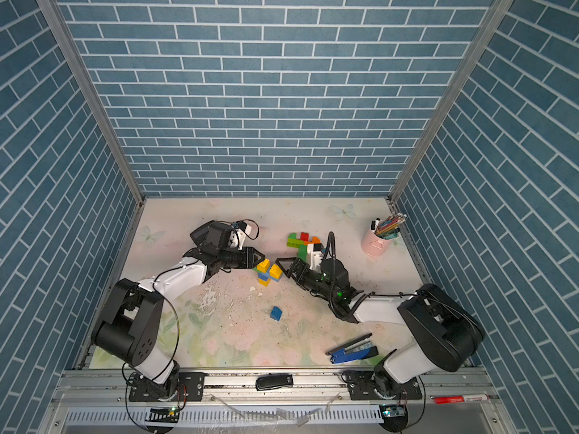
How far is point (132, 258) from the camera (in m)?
1.04
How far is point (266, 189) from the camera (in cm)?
124.4
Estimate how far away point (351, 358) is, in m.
0.79
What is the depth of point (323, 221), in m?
1.15
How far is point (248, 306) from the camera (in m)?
0.91
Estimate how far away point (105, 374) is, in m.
0.78
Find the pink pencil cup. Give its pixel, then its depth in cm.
(375, 245), 98.3 cm
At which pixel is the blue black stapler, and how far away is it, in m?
(353, 351), 0.801 m
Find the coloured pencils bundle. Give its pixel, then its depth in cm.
(388, 229), 96.6 cm
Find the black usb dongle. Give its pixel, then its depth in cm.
(278, 380), 73.6 cm
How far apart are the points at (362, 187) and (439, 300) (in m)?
0.82
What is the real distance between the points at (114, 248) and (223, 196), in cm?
50.9
